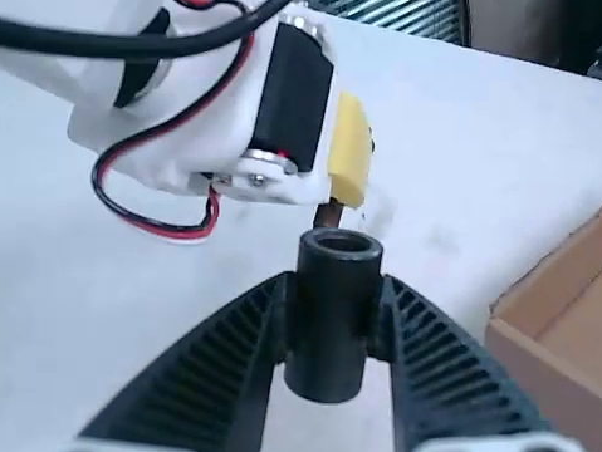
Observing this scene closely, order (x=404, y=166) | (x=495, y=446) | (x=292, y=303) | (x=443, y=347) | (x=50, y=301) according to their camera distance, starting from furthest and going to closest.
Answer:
(x=404, y=166) > (x=50, y=301) > (x=292, y=303) > (x=443, y=347) > (x=495, y=446)

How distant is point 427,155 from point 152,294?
0.178 metres

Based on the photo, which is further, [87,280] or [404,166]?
[404,166]

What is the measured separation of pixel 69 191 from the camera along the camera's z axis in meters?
0.356

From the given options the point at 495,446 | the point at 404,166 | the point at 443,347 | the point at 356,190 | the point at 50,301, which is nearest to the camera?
the point at 495,446

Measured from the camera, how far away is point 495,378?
0.091 meters

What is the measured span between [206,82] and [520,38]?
111.9 cm

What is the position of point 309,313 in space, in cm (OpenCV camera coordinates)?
(0.2, 1.9, 12.4)

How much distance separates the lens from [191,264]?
0.963ft

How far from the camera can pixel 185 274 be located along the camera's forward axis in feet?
0.946

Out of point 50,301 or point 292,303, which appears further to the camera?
point 50,301

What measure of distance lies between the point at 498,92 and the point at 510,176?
0.336 feet

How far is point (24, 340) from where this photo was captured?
0.268 m

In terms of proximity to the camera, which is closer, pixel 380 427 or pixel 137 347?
pixel 380 427

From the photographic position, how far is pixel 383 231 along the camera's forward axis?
295 millimetres

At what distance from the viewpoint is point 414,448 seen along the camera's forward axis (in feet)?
0.257

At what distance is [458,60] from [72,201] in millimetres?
297

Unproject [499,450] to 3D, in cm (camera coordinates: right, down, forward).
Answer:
(2.7, 3.0, 7.6)

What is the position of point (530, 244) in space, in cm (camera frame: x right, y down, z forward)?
(11.4, 0.9, 27.4)

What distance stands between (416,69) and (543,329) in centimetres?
25.9

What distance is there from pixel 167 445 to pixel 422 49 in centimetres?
43.4

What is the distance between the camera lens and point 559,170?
0.315 meters

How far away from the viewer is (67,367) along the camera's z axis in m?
0.254
